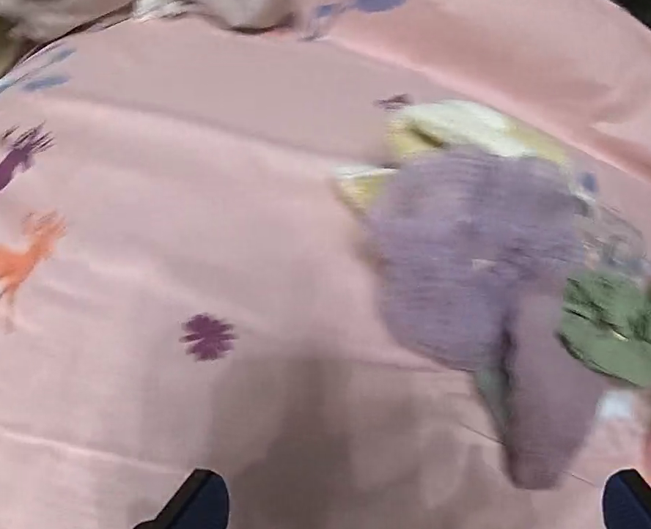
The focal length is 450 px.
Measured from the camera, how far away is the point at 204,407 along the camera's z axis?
0.18 m

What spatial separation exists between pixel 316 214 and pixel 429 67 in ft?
1.09

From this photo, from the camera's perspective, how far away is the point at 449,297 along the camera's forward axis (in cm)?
20.9

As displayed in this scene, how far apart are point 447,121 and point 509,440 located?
0.564ft

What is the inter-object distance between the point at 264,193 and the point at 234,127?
0.221ft

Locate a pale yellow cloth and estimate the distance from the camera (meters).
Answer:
(457, 124), 0.227 meters

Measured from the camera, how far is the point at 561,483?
7.73 inches

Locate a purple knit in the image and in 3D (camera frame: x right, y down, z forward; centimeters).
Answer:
(479, 263), at (7.4, -0.2, 21.0)

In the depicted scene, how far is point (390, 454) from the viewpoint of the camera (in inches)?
7.47

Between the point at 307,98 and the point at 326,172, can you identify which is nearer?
the point at 326,172

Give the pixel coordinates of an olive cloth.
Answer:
[622,325]

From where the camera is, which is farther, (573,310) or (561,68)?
(561,68)

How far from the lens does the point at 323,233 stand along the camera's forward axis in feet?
0.88

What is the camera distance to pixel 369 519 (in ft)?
0.55

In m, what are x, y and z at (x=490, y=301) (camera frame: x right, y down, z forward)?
(0.080, 0.017, 0.209)

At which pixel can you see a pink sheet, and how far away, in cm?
(215,175), 27.4 cm

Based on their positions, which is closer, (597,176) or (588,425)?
(588,425)

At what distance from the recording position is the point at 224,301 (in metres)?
0.22

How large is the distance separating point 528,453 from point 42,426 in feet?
0.72

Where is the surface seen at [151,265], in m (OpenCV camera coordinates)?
(-0.091, -0.002, 0.223)

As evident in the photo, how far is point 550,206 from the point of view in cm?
19.6
